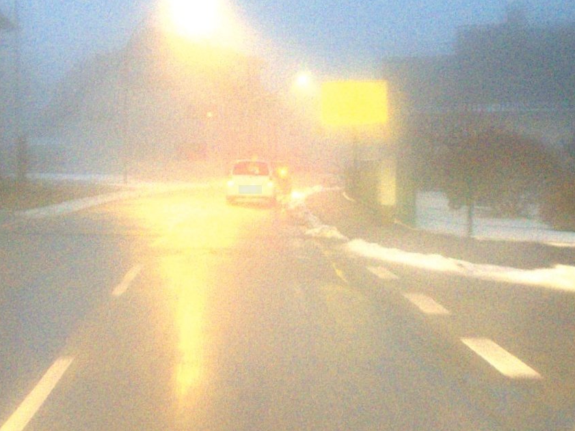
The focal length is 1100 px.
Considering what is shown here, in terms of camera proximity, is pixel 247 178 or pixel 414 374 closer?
pixel 414 374

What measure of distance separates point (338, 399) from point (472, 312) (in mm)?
3976

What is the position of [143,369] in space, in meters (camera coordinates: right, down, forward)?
(-1.01, 1.02, 7.74)

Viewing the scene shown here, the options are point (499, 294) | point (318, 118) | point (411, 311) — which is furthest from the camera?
point (318, 118)

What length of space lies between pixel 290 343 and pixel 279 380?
1.43 metres

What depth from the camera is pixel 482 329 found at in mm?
9458

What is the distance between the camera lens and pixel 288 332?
892cm

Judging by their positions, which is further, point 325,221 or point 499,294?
point 325,221

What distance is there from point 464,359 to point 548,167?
16.5 meters

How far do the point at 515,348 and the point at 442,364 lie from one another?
922 mm

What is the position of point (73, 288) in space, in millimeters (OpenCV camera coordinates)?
(-2316, 754, 11919)

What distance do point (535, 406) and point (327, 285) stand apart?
4040 cm

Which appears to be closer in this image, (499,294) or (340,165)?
(499,294)

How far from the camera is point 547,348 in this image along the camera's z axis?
28.5 feet

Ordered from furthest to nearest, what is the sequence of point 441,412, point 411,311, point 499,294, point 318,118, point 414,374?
point 318,118, point 499,294, point 411,311, point 414,374, point 441,412

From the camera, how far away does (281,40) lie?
153 feet

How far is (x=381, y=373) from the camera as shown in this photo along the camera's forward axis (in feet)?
24.6

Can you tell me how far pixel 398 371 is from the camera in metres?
7.64

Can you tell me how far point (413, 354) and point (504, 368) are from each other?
2.44 ft

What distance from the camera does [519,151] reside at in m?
23.5

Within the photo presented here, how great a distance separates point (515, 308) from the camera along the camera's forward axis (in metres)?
10.7

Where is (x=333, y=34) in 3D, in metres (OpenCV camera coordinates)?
(1.95, -7.32, 46.55)

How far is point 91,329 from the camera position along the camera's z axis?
9144 millimetres
